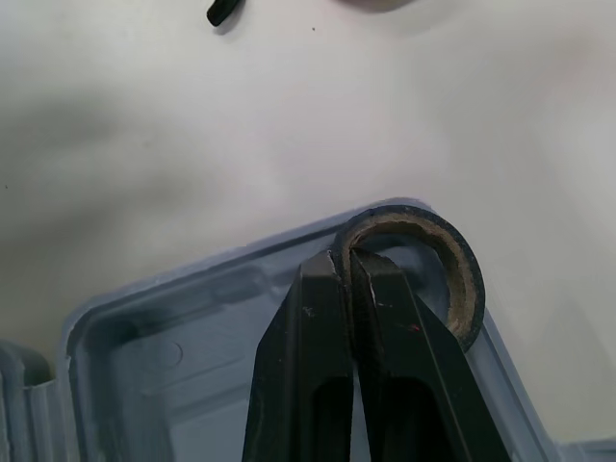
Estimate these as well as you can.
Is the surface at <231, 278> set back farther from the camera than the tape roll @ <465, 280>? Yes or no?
yes
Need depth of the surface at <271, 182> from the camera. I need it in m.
Measured from the camera, the surface at <271, 182> is 0.142 metres away.
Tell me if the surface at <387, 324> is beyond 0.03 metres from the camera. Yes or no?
yes
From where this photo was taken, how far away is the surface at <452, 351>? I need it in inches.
Seen from the camera, the surface at <452, 351> lies at a depth of 2.5 inches.
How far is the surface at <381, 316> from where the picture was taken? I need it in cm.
Along the camera's viewing axis, the surface at <381, 316> is 6.6 centimetres out.
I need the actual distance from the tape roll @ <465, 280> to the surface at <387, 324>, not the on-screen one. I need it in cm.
The tape roll @ <465, 280> and the surface at <387, 324> are 3.8 centimetres apart.
